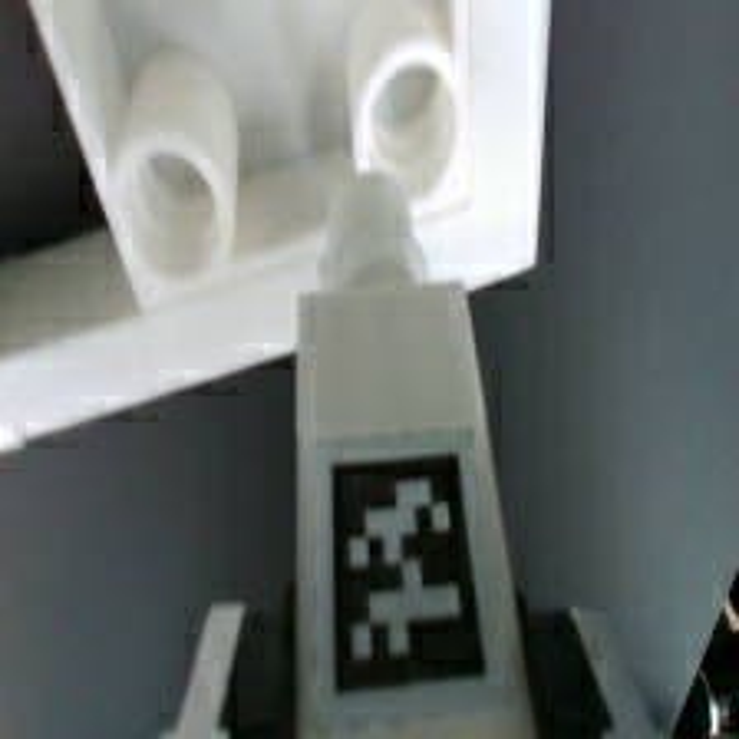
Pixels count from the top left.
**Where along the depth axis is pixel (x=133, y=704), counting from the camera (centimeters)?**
That's 31.4 cm.

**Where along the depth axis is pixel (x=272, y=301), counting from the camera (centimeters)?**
That's 16.4 cm.

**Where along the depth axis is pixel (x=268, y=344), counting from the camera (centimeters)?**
That's 17.0 cm.

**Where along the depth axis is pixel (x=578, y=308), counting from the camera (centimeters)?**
That's 22.4 cm.

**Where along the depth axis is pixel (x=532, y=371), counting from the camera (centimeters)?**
That's 23.7 cm.

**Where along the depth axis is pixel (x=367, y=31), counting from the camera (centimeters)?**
That's 14.8 cm.

